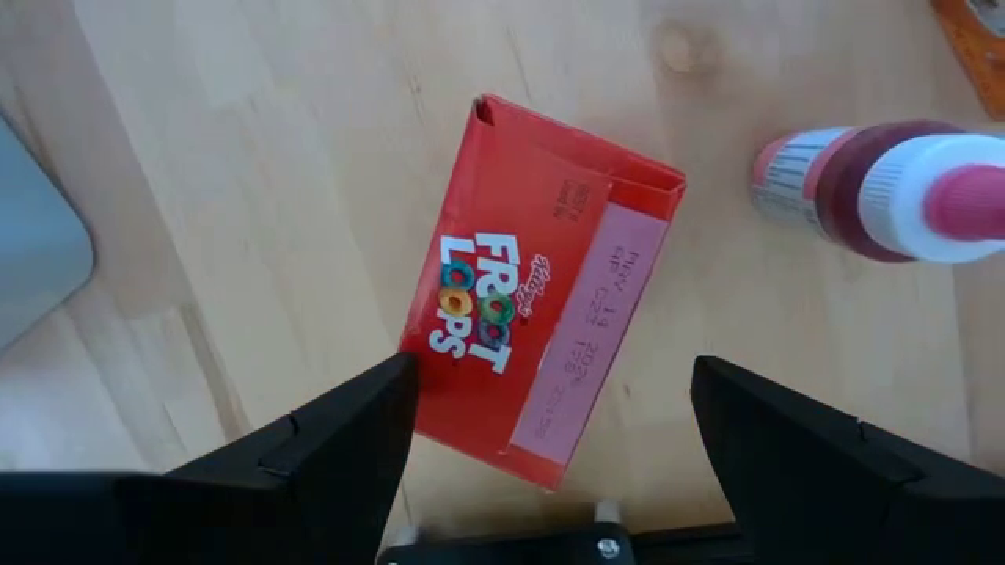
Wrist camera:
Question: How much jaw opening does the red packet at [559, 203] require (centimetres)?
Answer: Something like 4.1 centimetres.

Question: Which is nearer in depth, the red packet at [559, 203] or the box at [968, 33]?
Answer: The red packet is closest.

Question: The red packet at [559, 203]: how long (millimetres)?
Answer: 71 millimetres.

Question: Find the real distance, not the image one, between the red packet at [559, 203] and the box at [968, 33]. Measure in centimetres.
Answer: Straight line: 17.1 centimetres.

